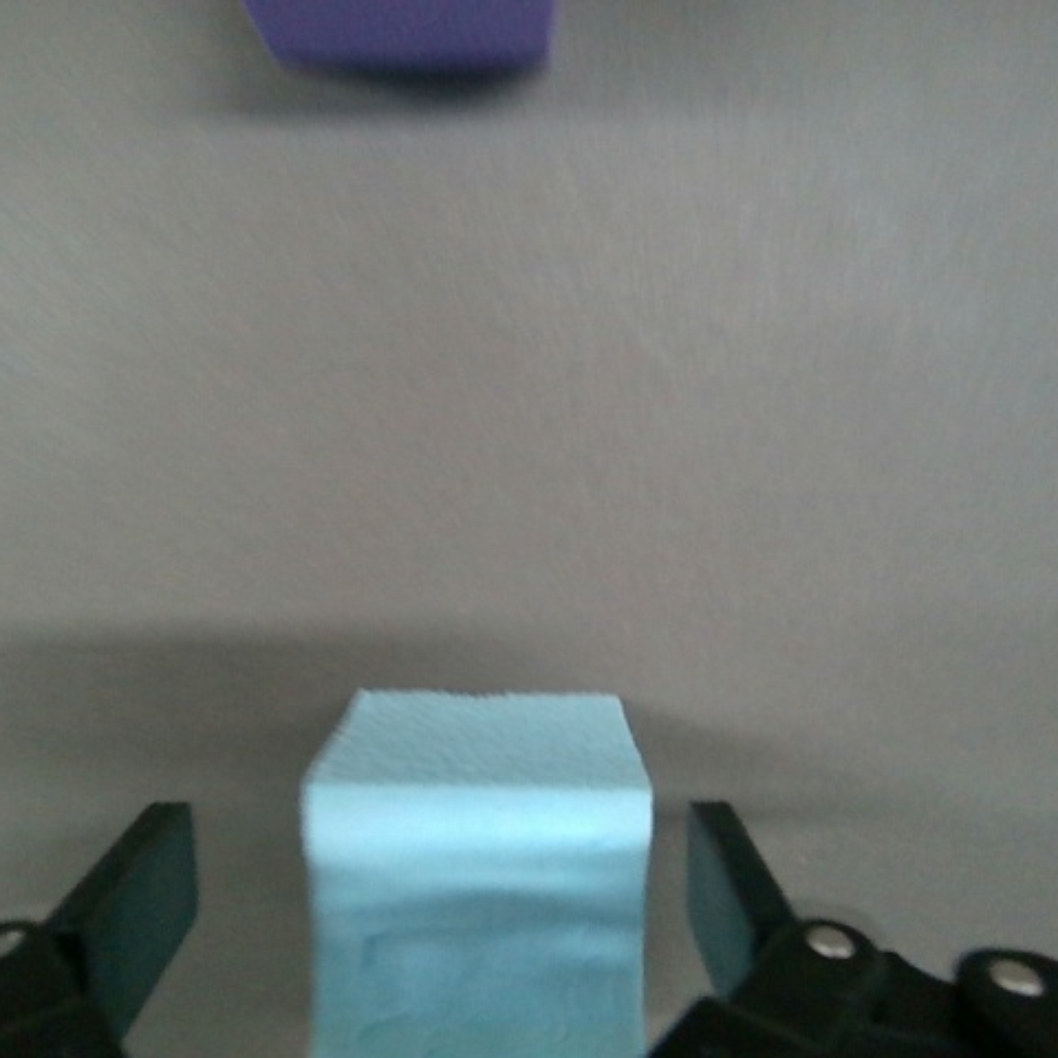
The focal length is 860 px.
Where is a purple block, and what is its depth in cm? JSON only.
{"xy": [349, 34], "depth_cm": 17.6}
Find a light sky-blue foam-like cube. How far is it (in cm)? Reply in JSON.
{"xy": [477, 827], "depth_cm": 14.6}
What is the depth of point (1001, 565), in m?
0.196
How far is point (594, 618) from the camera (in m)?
0.198
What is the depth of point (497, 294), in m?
0.192
